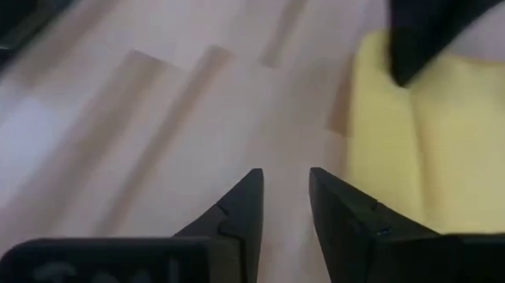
Q1. Where along the depth axis is the yellow towel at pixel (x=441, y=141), counting from the camera (inches)? Round it. Leave out the unit.
A1. 6

Q2. how much do we shift the wrist sideways to center the fingers on the yellow towel
Use inches. Round it.
A2. right by 4

